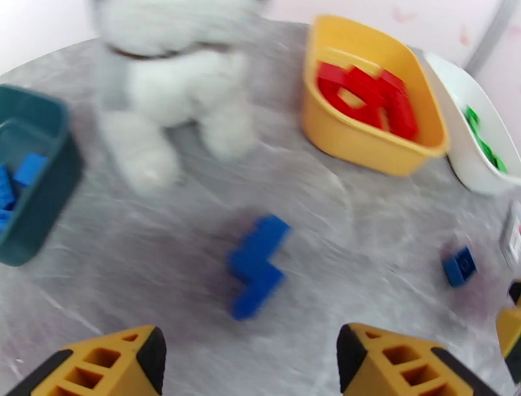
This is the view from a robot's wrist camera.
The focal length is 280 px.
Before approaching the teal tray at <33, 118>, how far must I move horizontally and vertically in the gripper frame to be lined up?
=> left by 25.8 centimeters, then up by 7.0 centimeters
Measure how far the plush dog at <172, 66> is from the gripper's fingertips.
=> roughly 15.5 centimeters
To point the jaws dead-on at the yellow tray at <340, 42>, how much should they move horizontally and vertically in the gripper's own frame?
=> right by 13.3 centimeters, then up by 14.5 centimeters
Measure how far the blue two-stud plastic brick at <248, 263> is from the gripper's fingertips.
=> roughly 9.0 centimeters
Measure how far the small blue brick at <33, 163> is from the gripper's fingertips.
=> roughly 24.8 centimeters
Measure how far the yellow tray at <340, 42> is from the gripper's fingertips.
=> roughly 40.8 centimeters
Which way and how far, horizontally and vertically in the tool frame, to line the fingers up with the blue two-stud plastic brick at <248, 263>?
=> left by 0.5 centimeters, then down by 3.3 centimeters
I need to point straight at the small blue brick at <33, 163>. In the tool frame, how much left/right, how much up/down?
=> left by 20.9 centimeters, then up by 3.2 centimeters
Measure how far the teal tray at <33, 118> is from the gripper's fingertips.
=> roughly 32.7 centimeters
